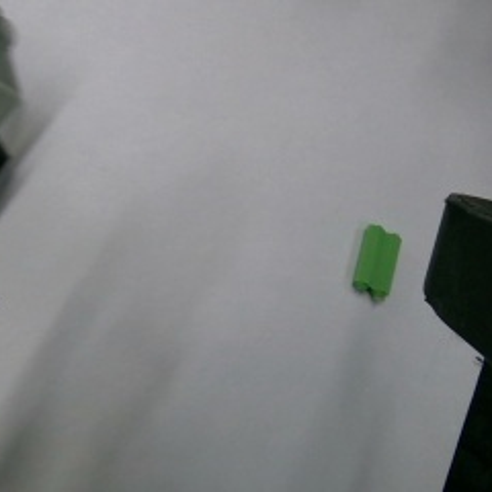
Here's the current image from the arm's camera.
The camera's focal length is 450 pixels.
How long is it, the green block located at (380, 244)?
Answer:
2.4 centimeters
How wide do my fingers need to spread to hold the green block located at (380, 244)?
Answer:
1.3 centimeters
